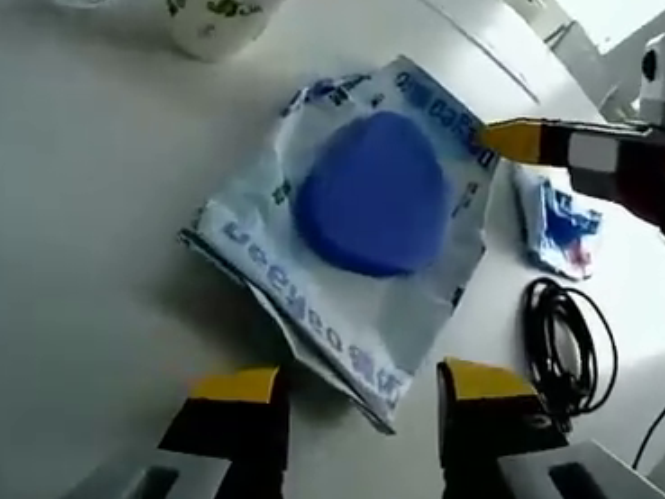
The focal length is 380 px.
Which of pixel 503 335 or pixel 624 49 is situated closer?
pixel 503 335

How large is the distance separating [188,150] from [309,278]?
69mm

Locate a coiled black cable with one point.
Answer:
[570,344]

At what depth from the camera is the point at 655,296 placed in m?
0.568

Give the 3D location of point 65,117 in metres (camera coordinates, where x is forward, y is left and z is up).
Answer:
(0.111, 0.102, 0.045)

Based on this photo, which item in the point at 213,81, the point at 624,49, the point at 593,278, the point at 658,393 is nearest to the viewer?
the point at 213,81

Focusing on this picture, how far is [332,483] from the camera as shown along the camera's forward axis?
0.122m

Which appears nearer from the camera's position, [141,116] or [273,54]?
[141,116]

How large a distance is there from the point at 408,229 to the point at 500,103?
0.285 meters

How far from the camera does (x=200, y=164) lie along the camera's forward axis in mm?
141

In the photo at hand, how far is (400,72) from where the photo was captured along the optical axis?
0.231 metres

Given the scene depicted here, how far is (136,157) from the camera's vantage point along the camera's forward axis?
0.412ft

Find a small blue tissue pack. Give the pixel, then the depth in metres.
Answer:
(559, 222), 0.286 metres

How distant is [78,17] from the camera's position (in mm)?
123

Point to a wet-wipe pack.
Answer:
(354, 213)

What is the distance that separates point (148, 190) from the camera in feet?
0.409

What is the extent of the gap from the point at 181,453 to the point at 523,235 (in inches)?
11.07

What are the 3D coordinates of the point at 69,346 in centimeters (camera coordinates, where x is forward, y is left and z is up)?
(9.2, 7.9, -3.2)

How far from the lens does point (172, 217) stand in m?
0.127

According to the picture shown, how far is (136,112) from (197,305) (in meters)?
0.079
